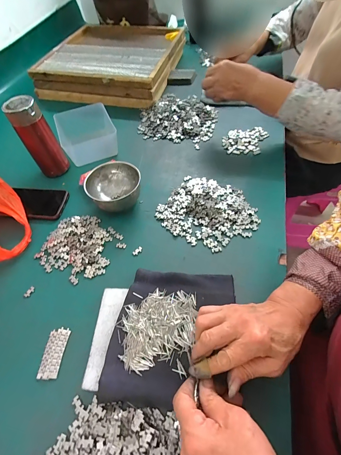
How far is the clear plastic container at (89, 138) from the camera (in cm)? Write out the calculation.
Edge pixels: (59, 143), (115, 128)
True span ≈ 14.6 cm
Span in the image = sqrt((115 - 59)^2 + (143 - 128)^2) = 58 px
Focal length ≈ 240 px
Distance from the camera = focal length * true span / span in the image = 240 * 14.6 / 58 = 60.4 cm
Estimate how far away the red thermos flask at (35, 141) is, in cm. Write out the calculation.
Edge pixels: (12, 97), (62, 175)
True span ≈ 20.2 cm
Span in the image = sqrt((62 - 12)^2 + (175 - 97)^2) = 93 px
Distance from the camera = focal length * true span / span in the image = 240 * 20.2 / 93 = 52.1 cm
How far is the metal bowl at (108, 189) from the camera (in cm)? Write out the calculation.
Edge pixels: (83, 186), (140, 186)
True span ≈ 11.7 cm
Span in the image = 140 - 83 = 57 px
Distance from the camera = focal length * true span / span in the image = 240 * 11.7 / 57 = 49.3 cm
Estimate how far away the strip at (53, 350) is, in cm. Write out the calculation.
Edge pixels: (62, 327), (45, 380)
True span ≈ 8.1 cm
Span in the image = sqrt((62 - 45)^2 + (380 - 327)^2) = 56 px
Distance from the camera = focal length * true span / span in the image = 240 * 8.1 / 56 = 34.7 cm
